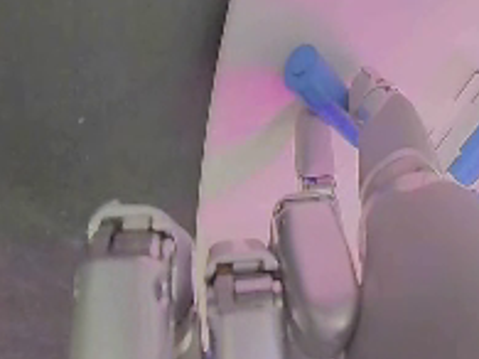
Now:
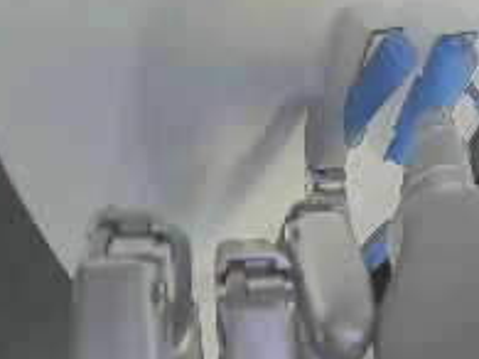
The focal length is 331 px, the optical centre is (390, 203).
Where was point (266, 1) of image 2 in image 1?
[424, 23]
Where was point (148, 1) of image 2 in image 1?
out of view
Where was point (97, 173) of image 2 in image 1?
[279, 86]
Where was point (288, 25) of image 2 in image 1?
[428, 45]
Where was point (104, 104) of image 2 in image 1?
[312, 40]
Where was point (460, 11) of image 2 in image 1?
out of view
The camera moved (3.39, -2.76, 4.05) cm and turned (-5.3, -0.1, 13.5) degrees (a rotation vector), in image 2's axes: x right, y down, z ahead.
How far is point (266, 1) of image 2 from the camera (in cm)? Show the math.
Same point in image 1: (424, 23)
Lens distortion: too large to triangulate
Depth by eye ≈ 8.3 cm
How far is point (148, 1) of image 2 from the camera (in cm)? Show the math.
Same point in image 1: out of view, so can't triangulate
Depth by eye ≈ 5.8 cm
